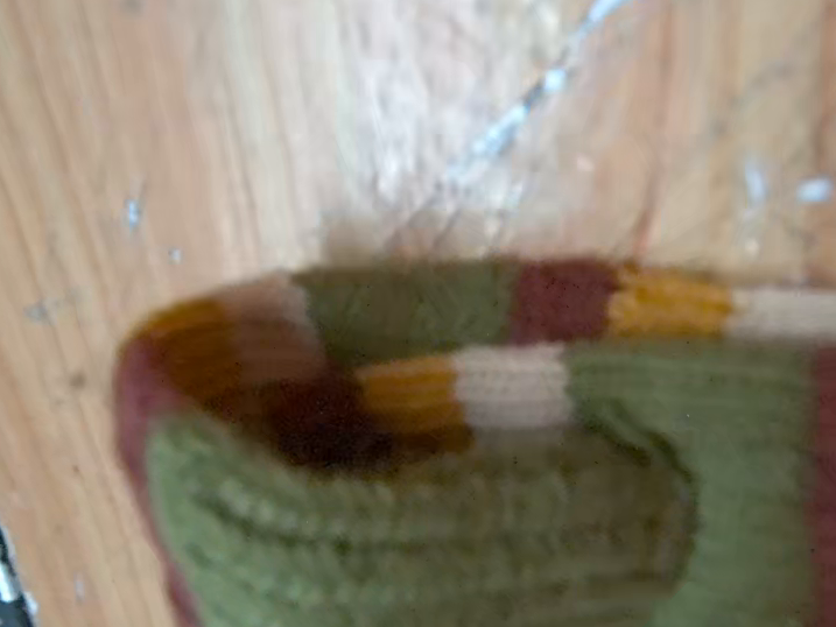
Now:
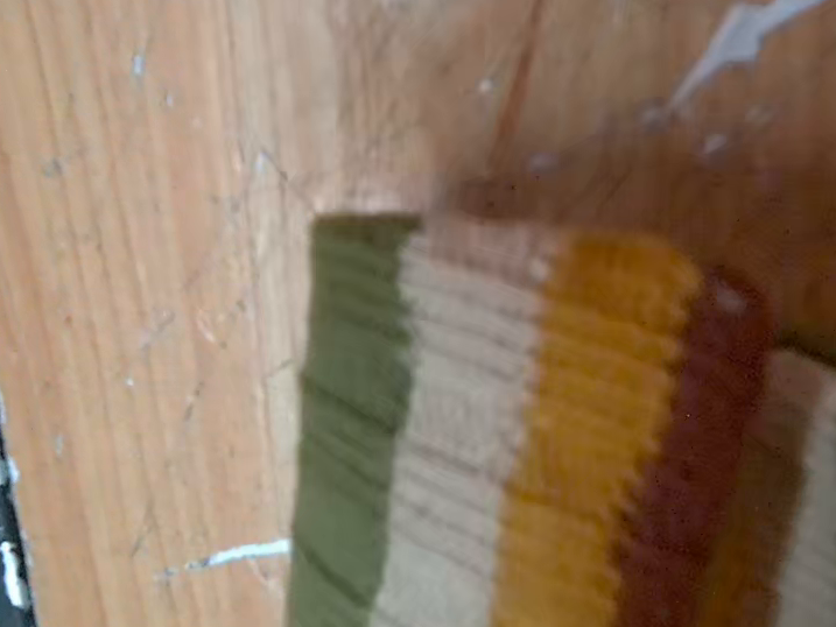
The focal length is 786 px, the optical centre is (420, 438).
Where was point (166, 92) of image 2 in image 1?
[170, 247]
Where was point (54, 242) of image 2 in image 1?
[49, 390]
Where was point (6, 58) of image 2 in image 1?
out of view
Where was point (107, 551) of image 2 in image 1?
out of view
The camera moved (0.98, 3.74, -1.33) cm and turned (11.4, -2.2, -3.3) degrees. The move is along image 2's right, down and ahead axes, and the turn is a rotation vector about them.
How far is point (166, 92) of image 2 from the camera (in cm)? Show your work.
Match in image 1: (170, 247)
Lens distortion: small, but non-square pixels can throw off triangulation
Depth by eye ≈ 9.9 cm
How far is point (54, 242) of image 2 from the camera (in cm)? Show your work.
Match in image 1: (49, 390)
Lens distortion: small, but non-square pixels can throw off triangulation
Depth by eye ≈ 11.2 cm
